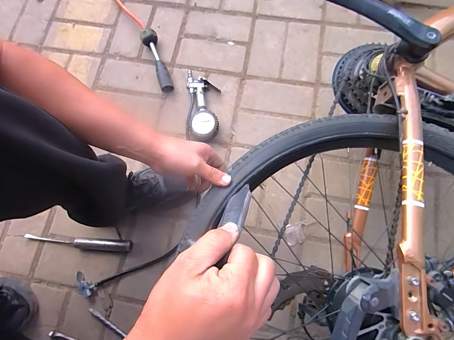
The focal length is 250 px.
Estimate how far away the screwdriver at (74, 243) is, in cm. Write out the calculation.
Opposite edges: (24, 238), (132, 245)
True size across the view ≈ 25.1 cm
Size in the image = √((132 − 24)² + (245 − 238)²) = 108 px
Distance from the camera = focal length × true size ÷ size in the image = 250 × 25.1 ÷ 108 = 58.1 cm
